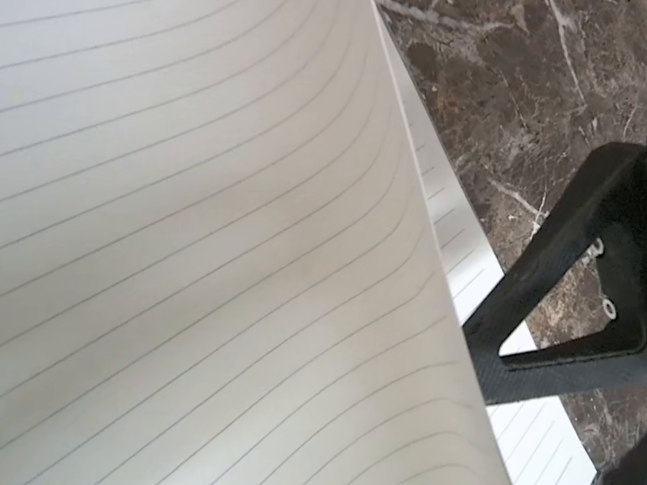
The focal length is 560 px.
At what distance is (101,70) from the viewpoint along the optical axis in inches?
6.59

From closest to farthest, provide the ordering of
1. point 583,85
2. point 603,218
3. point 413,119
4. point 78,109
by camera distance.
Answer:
point 603,218, point 78,109, point 413,119, point 583,85

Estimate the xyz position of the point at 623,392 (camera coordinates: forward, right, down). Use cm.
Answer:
(26.9, 15.5, 7.3)

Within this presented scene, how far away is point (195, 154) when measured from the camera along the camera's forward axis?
0.579 ft

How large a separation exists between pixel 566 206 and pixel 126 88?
124 millimetres

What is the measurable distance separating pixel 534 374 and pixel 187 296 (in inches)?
3.78

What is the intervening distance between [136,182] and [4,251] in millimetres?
33

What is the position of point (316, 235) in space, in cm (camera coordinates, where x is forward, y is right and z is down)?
(19.2, 0.0, -0.2)

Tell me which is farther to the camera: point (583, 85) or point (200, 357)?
point (583, 85)

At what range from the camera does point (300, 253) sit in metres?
0.19

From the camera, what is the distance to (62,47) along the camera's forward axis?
6.43 inches

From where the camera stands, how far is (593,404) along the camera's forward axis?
254mm

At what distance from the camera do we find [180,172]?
17.3 centimetres

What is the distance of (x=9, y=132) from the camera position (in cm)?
15.4

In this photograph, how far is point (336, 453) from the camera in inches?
7.17

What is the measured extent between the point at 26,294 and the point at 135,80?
2.34 inches

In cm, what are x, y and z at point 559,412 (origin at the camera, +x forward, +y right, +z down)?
(23.9, 10.6, 7.2)

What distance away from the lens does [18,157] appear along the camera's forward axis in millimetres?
154

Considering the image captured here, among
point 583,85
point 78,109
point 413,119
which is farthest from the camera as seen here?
point 583,85

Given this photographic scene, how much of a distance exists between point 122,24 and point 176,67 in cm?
1.7

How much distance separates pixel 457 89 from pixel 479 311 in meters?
0.13

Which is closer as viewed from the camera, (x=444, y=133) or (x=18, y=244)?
(x=18, y=244)

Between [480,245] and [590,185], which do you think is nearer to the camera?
[590,185]
